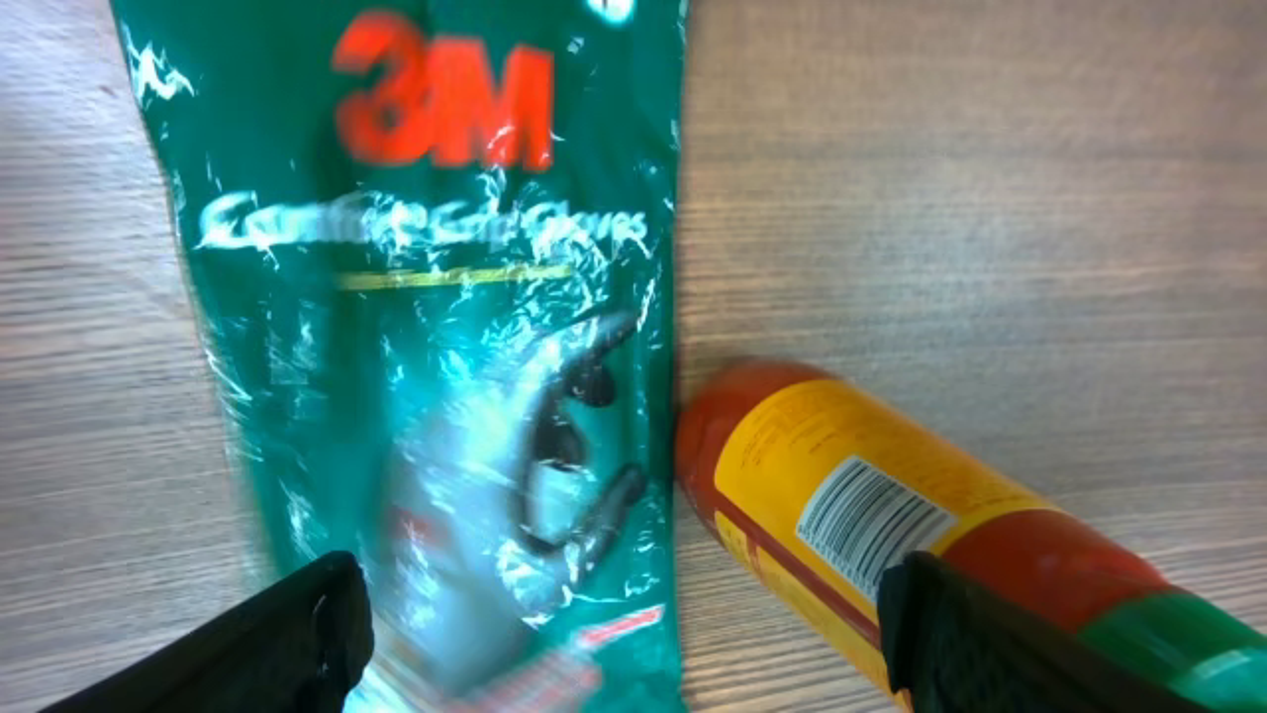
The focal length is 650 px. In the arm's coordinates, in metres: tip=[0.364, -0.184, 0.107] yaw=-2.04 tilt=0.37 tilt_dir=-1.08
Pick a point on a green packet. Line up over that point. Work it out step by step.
Green packet: at (416, 149)
Going straight down, the gripper lands at: (556, 413)
Offset right in the picture ≈ -0.038 m
Offset up in the picture ≈ 0.077 m
Picture right, in the arm's axes = (cos(yaw), sin(yaw)) = (cos(-2.04), sin(-2.04)) = (-0.452, -0.892)
Picture up, in the arm's axes = (-sin(yaw), cos(yaw)) = (0.892, -0.452)
Move = offset right * picture right + offset up * picture up = -0.038 * (-0.452, -0.892) + 0.077 * (0.892, -0.452) = (0.086, -0.001) m
Target = tip + move = (0.364, -0.184) + (0.086, -0.001) = (0.450, -0.185) m
Distance to move = sqrt(0.086^2 + (-0.001)^2) = 0.086 m
Lined up to begin with (within 0.02 m)? 0.086 >= 0.02, so no
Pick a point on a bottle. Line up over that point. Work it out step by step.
Bottle: at (828, 488)
Going straight down, the gripper lands at: (556, 413)
Offset right in the picture ≈ 0.050 m
Offset up in the picture ≈ 0.001 m
Picture right, in the arm's axes = (cos(yaw), sin(yaw)) = (cos(-2.04), sin(-2.04)) = (-0.452, -0.892)
Picture up, in the arm's axes = (-sin(yaw), cos(yaw)) = (0.892, -0.452)
Move = offset right * picture right + offset up * picture up = 0.050 * (-0.452, -0.892) + 0.001 * (0.892, -0.452) = (-0.022, -0.045) m
Target = tip + move = (0.364, -0.184) + (-0.022, -0.045) = (0.342, -0.229) m
Distance to move = sqrt((-0.022)^2 + (-0.045)^2) = 0.050 m
Lined up to begin with (within 0.02 m)? 0.050 >= 0.02, so no
